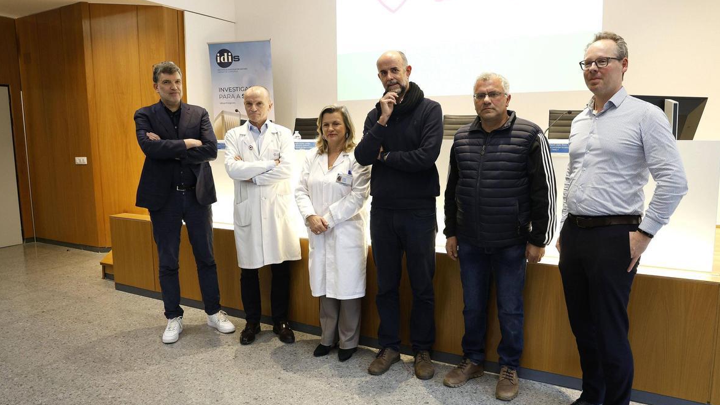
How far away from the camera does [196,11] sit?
241 inches

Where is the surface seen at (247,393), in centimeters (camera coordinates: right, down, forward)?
(-58, 98, 243)

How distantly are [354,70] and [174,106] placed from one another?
127 inches

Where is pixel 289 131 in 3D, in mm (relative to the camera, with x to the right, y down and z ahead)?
(-464, -466, 3132)

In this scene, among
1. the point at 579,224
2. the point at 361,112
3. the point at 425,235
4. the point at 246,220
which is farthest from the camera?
the point at 361,112

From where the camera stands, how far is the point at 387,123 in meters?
2.50

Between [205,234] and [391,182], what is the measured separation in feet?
4.72

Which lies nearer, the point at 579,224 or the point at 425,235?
the point at 579,224

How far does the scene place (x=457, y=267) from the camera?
2674mm

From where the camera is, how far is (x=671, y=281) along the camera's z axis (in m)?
2.21

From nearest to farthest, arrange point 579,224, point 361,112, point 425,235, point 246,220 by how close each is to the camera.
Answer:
1. point 579,224
2. point 425,235
3. point 246,220
4. point 361,112

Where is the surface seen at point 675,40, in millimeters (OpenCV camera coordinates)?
(2964, -1524, 4484)

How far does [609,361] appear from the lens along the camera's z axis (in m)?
1.92

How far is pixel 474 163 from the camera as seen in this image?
2306 mm

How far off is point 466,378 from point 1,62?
6.69 meters

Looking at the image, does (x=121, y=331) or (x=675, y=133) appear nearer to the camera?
(x=675, y=133)

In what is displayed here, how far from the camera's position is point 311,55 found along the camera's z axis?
20.5 feet

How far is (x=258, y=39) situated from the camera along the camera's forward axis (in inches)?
247

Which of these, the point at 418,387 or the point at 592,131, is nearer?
the point at 592,131

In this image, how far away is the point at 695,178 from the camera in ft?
7.67

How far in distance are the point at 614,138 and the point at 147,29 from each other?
566 cm

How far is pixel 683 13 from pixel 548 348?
12.3 feet

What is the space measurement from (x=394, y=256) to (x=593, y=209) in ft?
3.40
